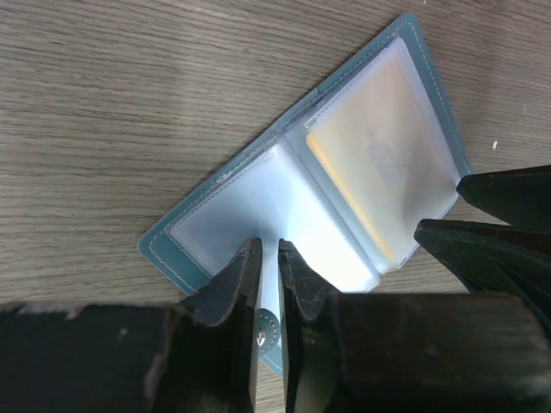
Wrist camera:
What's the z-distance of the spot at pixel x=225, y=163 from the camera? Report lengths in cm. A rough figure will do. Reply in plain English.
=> Close to 14 centimeters.
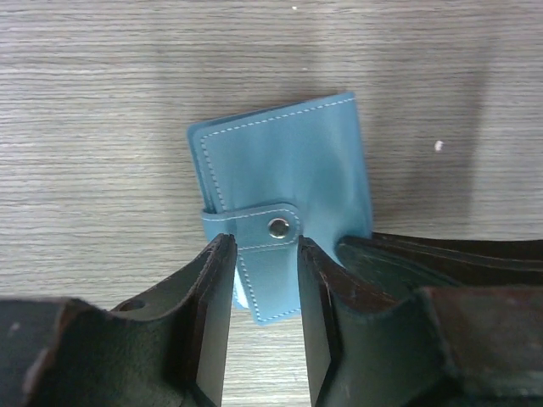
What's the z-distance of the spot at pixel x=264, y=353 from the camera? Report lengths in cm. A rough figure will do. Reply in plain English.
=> Close to 20 centimeters.
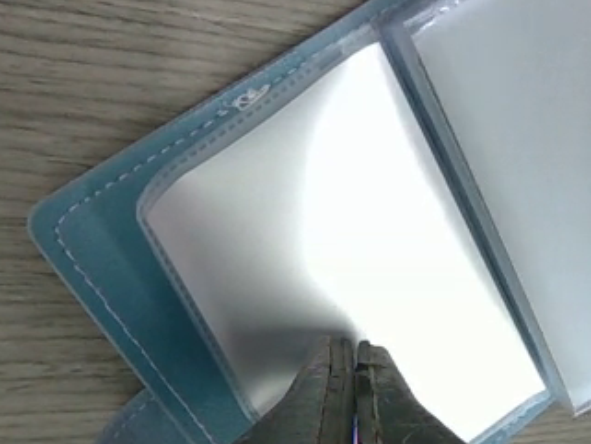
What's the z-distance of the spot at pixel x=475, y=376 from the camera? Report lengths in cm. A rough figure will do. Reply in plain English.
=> Close to 15 centimeters.
